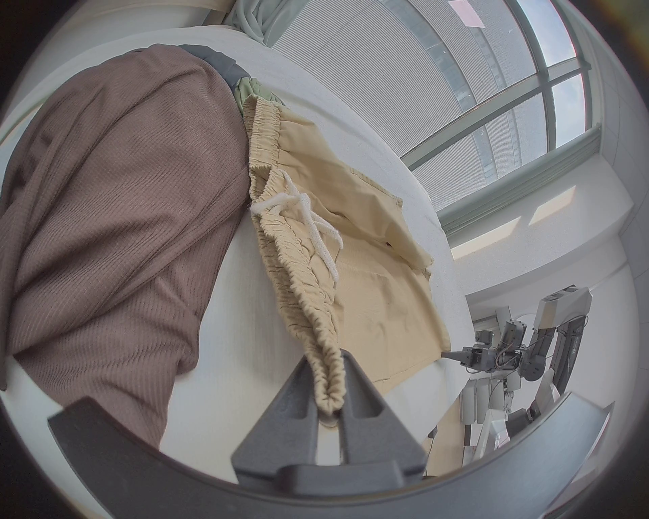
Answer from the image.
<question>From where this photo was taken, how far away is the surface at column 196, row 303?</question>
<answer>10.4cm</answer>
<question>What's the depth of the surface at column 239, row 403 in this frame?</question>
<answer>9.7cm</answer>
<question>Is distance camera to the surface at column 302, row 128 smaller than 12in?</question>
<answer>yes</answer>
